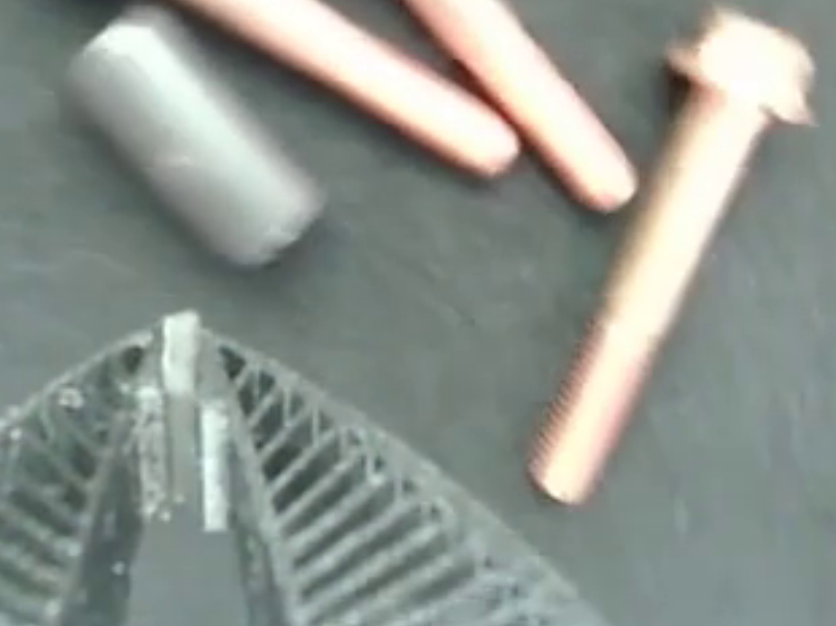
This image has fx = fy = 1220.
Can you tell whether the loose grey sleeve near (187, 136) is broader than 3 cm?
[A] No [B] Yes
A
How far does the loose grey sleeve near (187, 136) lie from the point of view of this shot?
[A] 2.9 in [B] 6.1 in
B
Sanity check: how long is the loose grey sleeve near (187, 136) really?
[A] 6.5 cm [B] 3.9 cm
B
